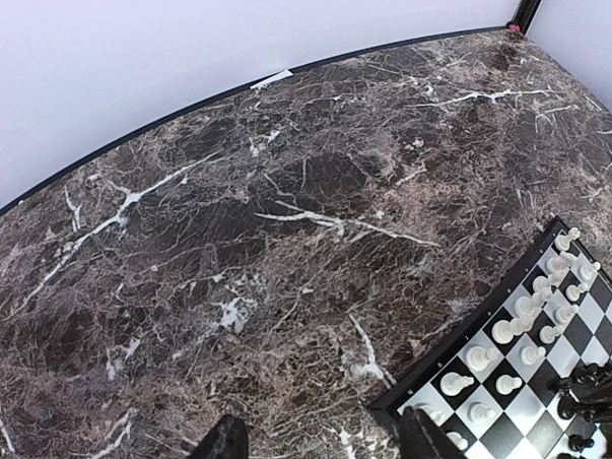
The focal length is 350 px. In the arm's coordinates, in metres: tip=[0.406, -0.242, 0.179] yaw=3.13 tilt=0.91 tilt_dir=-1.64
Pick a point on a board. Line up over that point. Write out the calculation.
Board: pixel (515, 448)
Spot straight below the gripper: (307, 420)
Gap right in the image: about 0.163 m
Gap up in the image: about -0.040 m
Image right, in the arm's axes = (cos(yaw), sin(yaw)) = (cos(3.13), sin(3.13)) = (-1.000, 0.012)
Image up, in the arm's axes = (-sin(yaw), cos(yaw)) = (-0.012, -1.000)
Move = gap right * image right + gap up * image up = 0.163 * (-1.000, 0.012) + (-0.040) * (-0.012, -1.000) = (-0.163, 0.042) m
Target = tip + move = (0.406, -0.242) + (-0.163, 0.042) = (0.243, -0.200) m
Length of the move = sqrt((-0.163)^2 + 0.042^2) = 0.168 m
Lined up before the move (within 0.02 m)? 0.168 >= 0.02, so no
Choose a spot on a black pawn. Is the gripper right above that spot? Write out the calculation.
Black pawn: pixel (579, 443)
Spot straight below the gripper: (307, 420)
Gap right in the image: about 0.227 m
Gap up in the image: about -0.051 m
Image right, in the arm's axes = (cos(yaw), sin(yaw)) = (cos(3.13), sin(3.13)) = (-1.000, 0.012)
Image up, in the arm's axes = (-sin(yaw), cos(yaw)) = (-0.012, -1.000)
Move = gap right * image right + gap up * image up = 0.227 * (-1.000, 0.012) + (-0.051) * (-0.012, -1.000) = (-0.226, 0.054) m
Target = tip + move = (0.406, -0.242) + (-0.226, 0.054) = (0.180, -0.188) m
Length of the move = sqrt((-0.226)^2 + 0.054^2) = 0.232 m
Lined up (within 0.02 m)? 0.232 >= 0.02, so no
